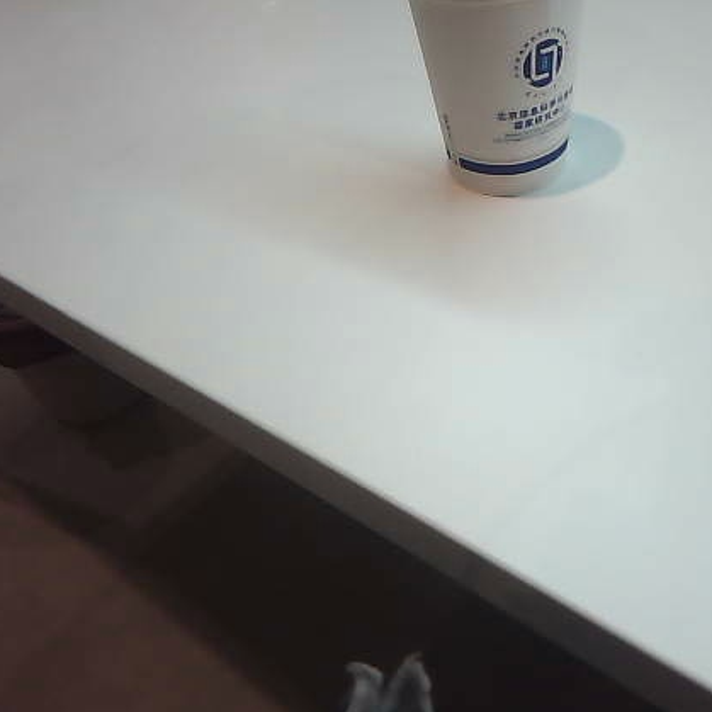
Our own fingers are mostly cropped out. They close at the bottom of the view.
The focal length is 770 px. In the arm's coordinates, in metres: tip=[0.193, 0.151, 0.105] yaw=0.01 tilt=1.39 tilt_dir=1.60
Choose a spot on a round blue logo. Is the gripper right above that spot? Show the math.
Round blue logo: at (546, 60)
Spot straight below the gripper: below the image
Error right in the image ≈ 0.034 m
Error up in the image ≈ 0.257 m
Image right, in the arm's axes = (cos(yaw), sin(yaw)) = (cos(0.01), sin(0.01)) = (1.000, 0.010)
Image up, in the arm's axes = (-sin(yaw), cos(yaw)) = (-0.010, 1.000)
Move = error right × image right + error up × image up = 0.034 × (1.000, 0.010) + 0.257 × (-0.010, 1.000) = (0.031, 0.257) m
New position = tip + move = (0.193, 0.151) + (0.031, 0.257) = (0.224, 0.408) m
Length of the move = √(0.031² + 0.257²) = 0.259 m
Lined up (within 0.02 m)? 0.259 ≥ 0.02, so no
